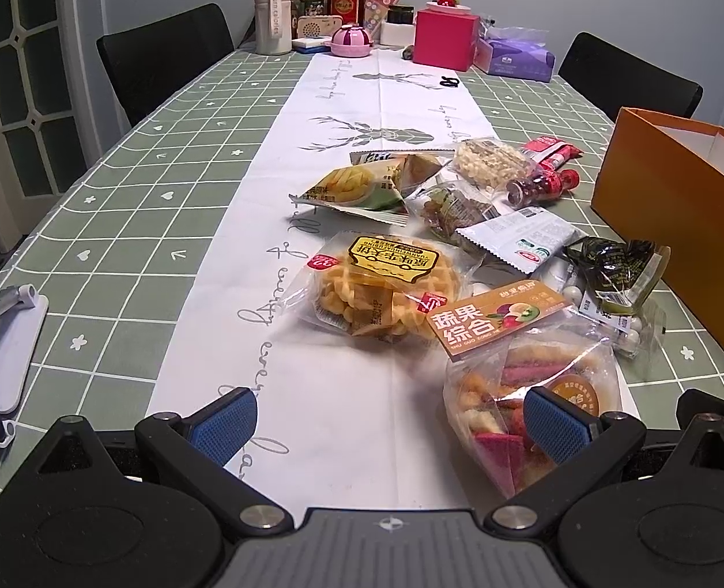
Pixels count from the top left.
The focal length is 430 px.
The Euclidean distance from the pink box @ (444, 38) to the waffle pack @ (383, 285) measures 73.2 centimeters.
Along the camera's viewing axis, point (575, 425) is 10.3 centimeters out.
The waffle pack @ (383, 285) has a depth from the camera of 24.7 centimeters.
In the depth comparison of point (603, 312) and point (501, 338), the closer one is point (501, 338).
